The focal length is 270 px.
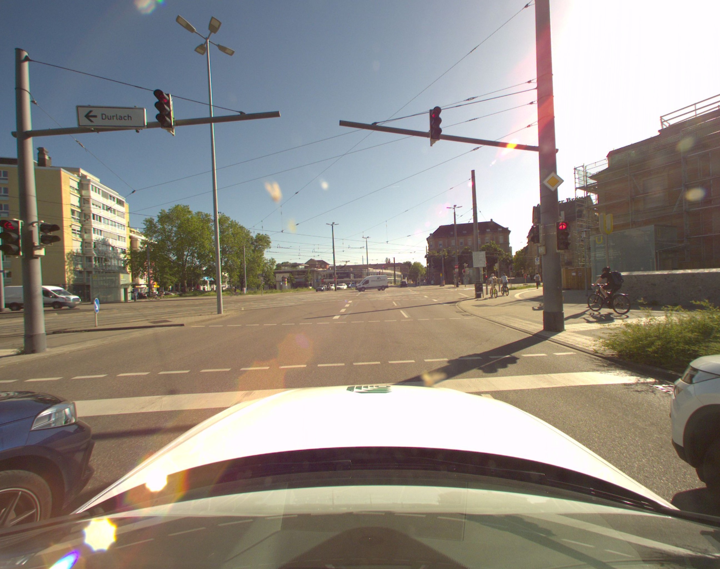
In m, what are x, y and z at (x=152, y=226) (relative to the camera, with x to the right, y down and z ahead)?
(-46.33, -12.16, 58.72)

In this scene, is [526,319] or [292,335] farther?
[526,319]

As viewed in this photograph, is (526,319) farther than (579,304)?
No

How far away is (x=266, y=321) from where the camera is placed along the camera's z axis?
11.6 metres

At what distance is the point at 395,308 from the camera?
16.1 metres

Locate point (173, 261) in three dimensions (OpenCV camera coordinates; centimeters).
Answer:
(-4746, -535, 6682)

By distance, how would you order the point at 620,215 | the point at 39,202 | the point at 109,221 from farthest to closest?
the point at 109,221, the point at 620,215, the point at 39,202

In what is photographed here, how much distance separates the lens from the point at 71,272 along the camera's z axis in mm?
47216

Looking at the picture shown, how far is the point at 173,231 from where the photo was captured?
199ft

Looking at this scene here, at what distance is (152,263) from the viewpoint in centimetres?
5617

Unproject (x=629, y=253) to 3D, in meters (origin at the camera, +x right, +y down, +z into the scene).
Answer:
(17.64, -1.94, 17.94)

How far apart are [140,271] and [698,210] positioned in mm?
75774

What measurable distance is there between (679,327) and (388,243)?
24.8 metres

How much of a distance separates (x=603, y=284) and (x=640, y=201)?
21.4 metres

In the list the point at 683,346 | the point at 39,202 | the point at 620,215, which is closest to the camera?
the point at 683,346

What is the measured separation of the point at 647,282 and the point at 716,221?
16.7 metres

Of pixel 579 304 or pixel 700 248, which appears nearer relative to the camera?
pixel 579 304

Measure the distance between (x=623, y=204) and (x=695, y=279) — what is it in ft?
65.1

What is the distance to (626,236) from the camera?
59.2 ft

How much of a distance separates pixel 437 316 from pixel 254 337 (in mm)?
7650

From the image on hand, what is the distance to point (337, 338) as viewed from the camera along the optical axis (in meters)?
7.66

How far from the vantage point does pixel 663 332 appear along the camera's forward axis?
4.71 metres

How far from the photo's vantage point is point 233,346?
6833mm
